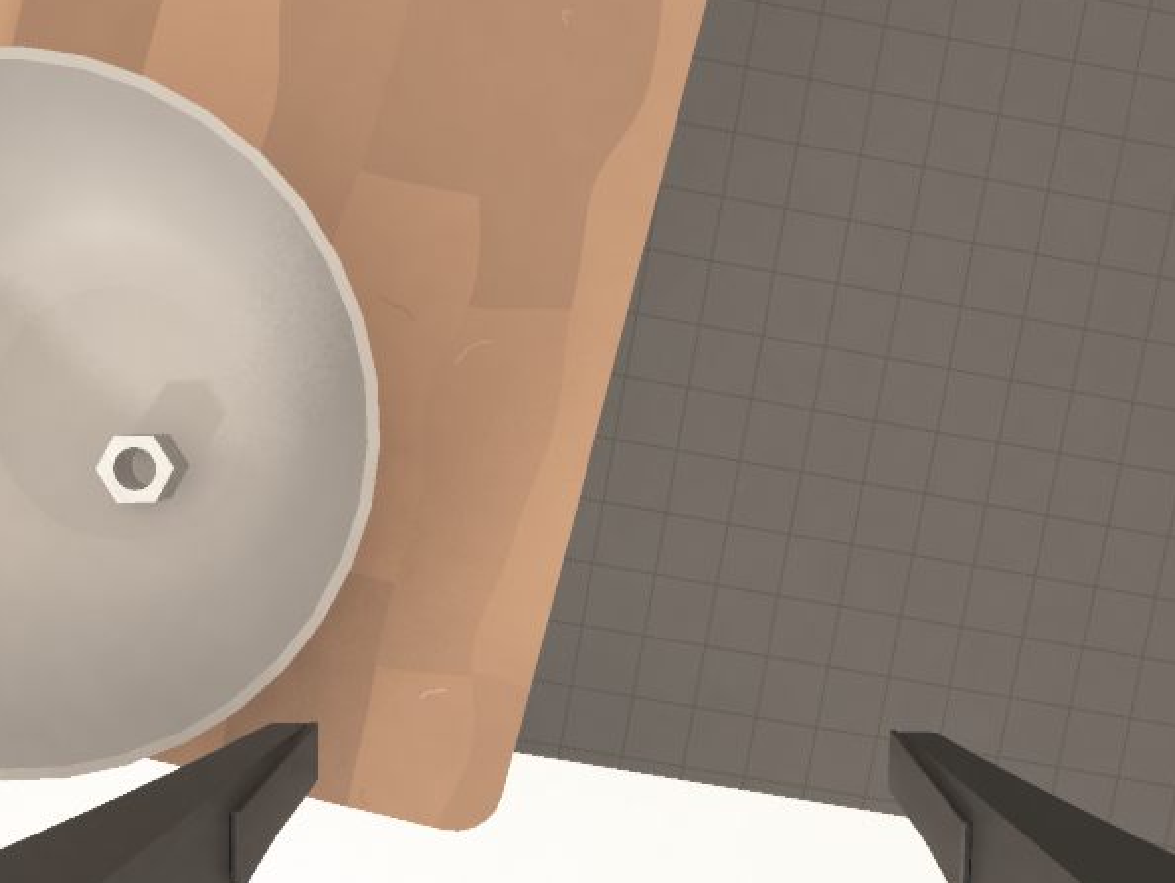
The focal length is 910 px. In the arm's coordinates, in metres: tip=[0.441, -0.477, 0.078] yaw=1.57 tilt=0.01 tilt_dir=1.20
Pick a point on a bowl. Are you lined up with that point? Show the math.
Bowl: pixel (186, 345)
Where the gripper would land: (605, 591)
Offset right in the image ≈ -0.125 m
Offset up in the image ≈ 0.073 m
Image right, in the arm's axes = (cos(yaw), sin(yaw)) = (cos(1.57), sin(1.57)) = (0.001, 1.000)
Image up, in the arm's axes = (-sin(yaw), cos(yaw)) = (-1.000, 0.001)
Move = offset right × image right + offset up × image up = -0.125 × (0.001, 1.000) + 0.073 × (-1.000, 0.001) = (-0.073, -0.125) m
New position = tip + move = (0.441, -0.477) + (-0.073, -0.125) = (0.368, -0.602) m
Length of the move = √((-0.073)² + (-0.125)²) = 0.145 m
Lined up (within 0.02 m)? 0.145 ≥ 0.02, so no
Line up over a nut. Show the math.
Nut: pixel (123, 474)
Where the gripper would land: (605, 591)
Offset right in the image ≈ -0.142 m
Offset up in the image ≈ 0.035 m
Image right, in the arm's axes = (cos(yaw), sin(yaw)) = (cos(1.57), sin(1.57)) = (0.001, 1.000)
Image up, in the arm's axes = (-sin(yaw), cos(yaw)) = (-1.000, 0.001)
Move = offset right × image right + offset up × image up = -0.142 × (0.001, 1.000) + 0.035 × (-1.000, 0.001) = (-0.035, -0.142) m
New position = tip + move = (0.441, -0.477) + (-0.035, -0.142) = (0.406, -0.619) m
Length of the move = √((-0.035)² + (-0.142)²) = 0.146 m
Lined up before the move (within 0.02 m)? 0.146 ≥ 0.02, so no
